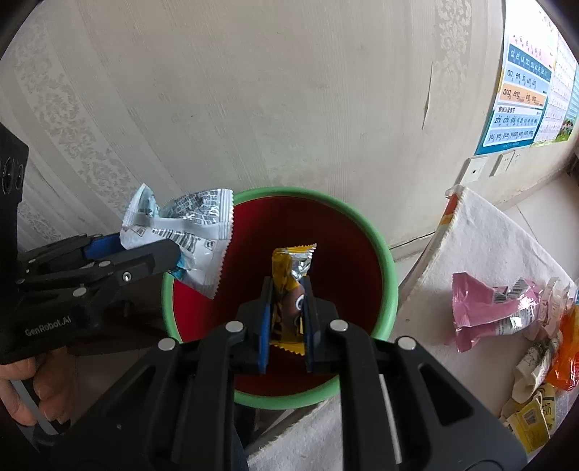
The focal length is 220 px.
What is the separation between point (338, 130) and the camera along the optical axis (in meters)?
0.271

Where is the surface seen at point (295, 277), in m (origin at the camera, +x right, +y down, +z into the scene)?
(0.003, 0.024, 0.105)

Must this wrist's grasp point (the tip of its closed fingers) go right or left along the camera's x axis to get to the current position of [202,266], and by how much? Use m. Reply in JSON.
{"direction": "left", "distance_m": 0.055}

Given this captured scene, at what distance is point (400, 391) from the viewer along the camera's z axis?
2.02 inches

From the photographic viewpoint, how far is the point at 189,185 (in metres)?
0.291

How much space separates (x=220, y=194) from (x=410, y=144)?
31.8 centimetres

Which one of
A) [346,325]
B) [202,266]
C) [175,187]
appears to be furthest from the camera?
[175,187]

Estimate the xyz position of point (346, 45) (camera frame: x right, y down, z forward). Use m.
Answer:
(0.063, -0.198, 0.175)

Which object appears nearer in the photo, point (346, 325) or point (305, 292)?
point (346, 325)

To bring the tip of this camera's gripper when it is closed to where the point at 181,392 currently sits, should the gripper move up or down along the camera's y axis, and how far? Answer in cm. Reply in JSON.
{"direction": "down", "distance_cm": 2.1}

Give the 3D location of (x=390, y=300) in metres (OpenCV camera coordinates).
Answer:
(0.084, 0.060, 0.164)

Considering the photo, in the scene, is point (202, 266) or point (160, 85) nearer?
point (202, 266)

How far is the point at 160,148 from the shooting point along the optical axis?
0.762 ft

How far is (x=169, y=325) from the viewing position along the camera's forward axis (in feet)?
0.631

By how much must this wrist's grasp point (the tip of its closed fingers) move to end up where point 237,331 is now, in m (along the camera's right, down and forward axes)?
(-0.020, 0.002, -0.055)

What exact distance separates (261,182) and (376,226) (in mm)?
303

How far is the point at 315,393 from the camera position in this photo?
13.7 cm

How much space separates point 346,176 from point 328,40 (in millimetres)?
215

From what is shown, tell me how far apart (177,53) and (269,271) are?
0.345 meters

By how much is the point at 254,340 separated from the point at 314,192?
0.211m

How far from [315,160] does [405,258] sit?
53.0 centimetres

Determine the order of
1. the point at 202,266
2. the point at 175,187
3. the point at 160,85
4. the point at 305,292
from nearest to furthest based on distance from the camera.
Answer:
the point at 305,292 < the point at 202,266 < the point at 160,85 < the point at 175,187

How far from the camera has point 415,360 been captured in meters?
0.056

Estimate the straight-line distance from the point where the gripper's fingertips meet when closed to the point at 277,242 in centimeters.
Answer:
21.1

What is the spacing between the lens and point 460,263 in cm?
19.8

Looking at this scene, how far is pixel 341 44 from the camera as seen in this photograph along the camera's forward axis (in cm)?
17.4
